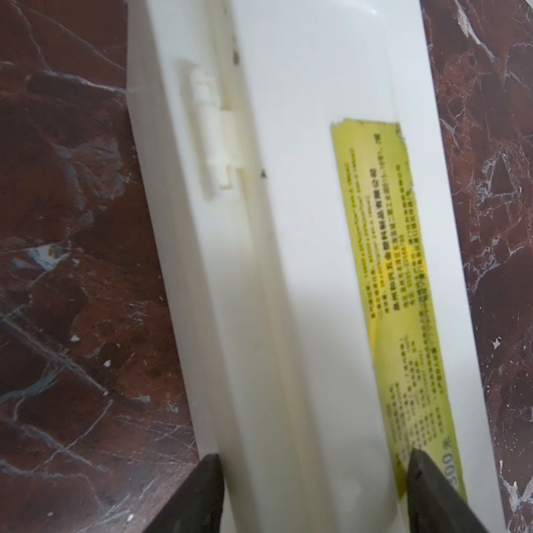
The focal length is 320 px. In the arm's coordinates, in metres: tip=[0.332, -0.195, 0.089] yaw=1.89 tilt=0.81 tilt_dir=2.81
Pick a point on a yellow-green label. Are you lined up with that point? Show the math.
Yellow-green label: pixel (374, 171)
Spot straight below the gripper: (313, 469)
Offset right in the image ~ 0.010 m
Offset up in the image ~ 0.082 m
Image right, in the arm's axes = (cos(yaw), sin(yaw)) = (cos(1.89), sin(1.89)) = (-0.314, 0.949)
Image up, in the arm's axes = (-sin(yaw), cos(yaw)) = (-0.949, -0.314)
Move = offset right * image right + offset up * image up = 0.010 * (-0.314, 0.949) + 0.082 * (-0.949, -0.314) = (-0.081, -0.016) m
Goal = tip + move = (0.332, -0.195) + (-0.081, -0.016) = (0.251, -0.211) m
Distance to move = sqrt((-0.081)**2 + (-0.016)**2) = 0.083 m
Lined up (within 0.02 m)? 0.083 >= 0.02, so no
